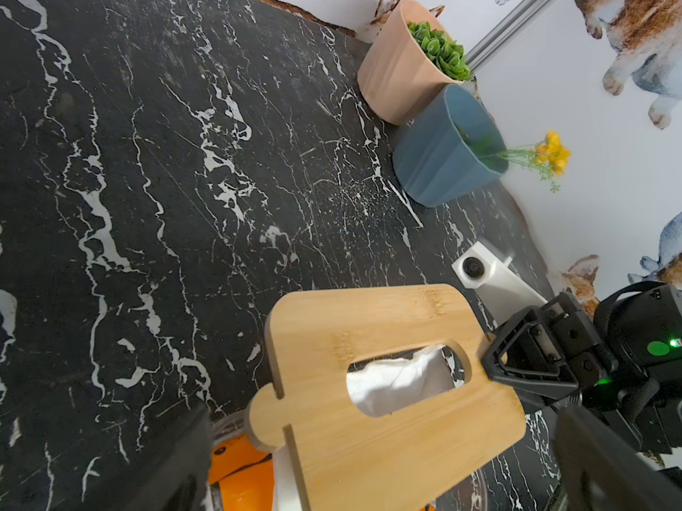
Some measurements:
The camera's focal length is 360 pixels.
Q: How far is the wooden lid at x=387, y=443 beyond where the jaws currently end, along the gripper axis in millimeters?
A: 49 millimeters.
Q: With a tolerance of 40 millimeters, is the gripper pointed at the wooden lid at x=387, y=443? Write 1 for yes and 0 for no.
A: 0
